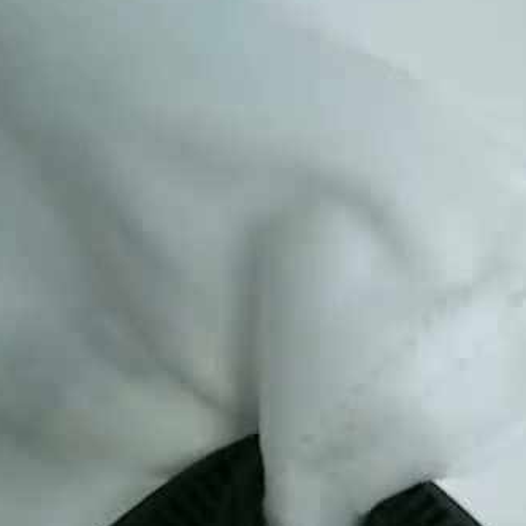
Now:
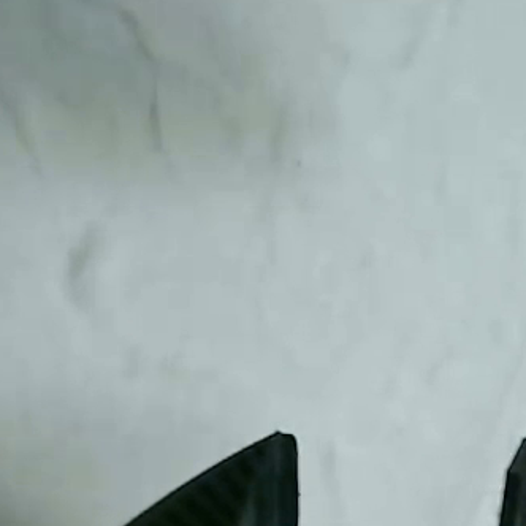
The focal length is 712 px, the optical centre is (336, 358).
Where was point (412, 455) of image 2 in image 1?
out of view
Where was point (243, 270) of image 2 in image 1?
out of view
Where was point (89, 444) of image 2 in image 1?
out of view
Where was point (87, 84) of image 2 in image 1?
out of view
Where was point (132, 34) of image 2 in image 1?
out of view
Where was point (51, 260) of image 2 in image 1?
out of view
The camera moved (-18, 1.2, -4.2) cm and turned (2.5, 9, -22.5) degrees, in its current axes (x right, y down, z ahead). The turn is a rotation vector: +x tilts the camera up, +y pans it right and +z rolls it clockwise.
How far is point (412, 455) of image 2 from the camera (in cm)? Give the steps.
In image 1: out of view, so can't triangulate
Depth ≈ 21.7 cm
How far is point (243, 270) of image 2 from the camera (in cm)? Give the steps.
In image 1: out of view, so can't triangulate
Depth ≈ 19.9 cm
